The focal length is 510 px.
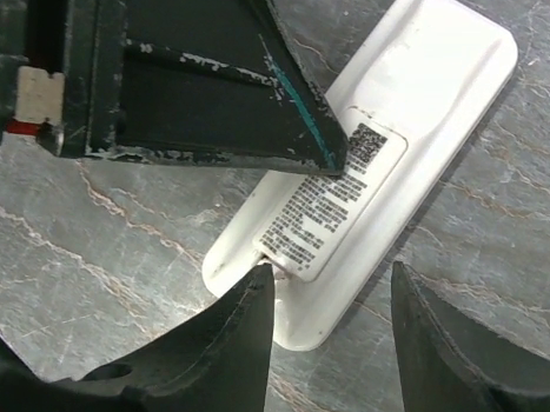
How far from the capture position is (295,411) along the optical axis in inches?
6.89

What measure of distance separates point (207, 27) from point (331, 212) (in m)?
0.067

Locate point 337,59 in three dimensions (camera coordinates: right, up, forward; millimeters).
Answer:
(24, 56, 194)

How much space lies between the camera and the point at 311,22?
199mm

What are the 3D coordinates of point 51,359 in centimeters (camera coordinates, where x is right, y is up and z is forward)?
(-8.2, -5.7, 19.7)

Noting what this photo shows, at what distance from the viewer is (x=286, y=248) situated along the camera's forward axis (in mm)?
163

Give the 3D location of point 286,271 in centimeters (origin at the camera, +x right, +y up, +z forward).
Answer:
(0.4, -2.1, 16.3)

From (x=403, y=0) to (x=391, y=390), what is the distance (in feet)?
0.451

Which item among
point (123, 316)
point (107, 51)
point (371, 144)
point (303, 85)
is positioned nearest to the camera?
point (107, 51)

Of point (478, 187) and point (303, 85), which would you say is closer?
point (303, 85)

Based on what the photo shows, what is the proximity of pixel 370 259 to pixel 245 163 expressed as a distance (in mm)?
55

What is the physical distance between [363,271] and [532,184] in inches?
2.73

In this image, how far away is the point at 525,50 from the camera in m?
0.180

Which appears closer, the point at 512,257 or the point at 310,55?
the point at 512,257

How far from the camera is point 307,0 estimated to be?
7.92 inches

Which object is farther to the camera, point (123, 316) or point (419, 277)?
point (123, 316)

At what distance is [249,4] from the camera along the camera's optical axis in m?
0.131

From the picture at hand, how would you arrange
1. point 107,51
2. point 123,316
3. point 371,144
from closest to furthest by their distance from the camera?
point 107,51 < point 371,144 < point 123,316

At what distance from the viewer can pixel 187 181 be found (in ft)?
0.650

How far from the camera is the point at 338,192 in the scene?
0.533ft

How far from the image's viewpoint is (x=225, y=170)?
0.643ft

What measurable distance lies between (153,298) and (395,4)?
139mm

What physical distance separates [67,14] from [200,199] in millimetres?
105
